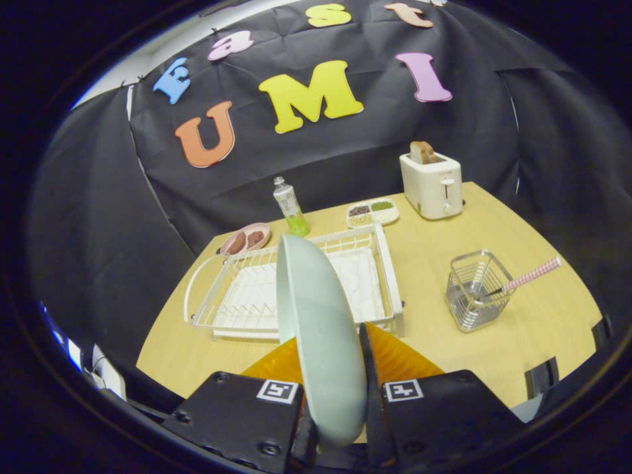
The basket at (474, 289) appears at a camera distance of 0.28m.
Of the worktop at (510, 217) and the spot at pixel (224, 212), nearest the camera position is the worktop at (510, 217).
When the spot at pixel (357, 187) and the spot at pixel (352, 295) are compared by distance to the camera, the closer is the spot at pixel (352, 295).
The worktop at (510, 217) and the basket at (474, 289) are 0.35m apart.
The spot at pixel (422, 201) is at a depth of 0.51m.
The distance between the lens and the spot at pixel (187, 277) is 0.68m.
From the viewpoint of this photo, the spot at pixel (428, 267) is 0.38m away.
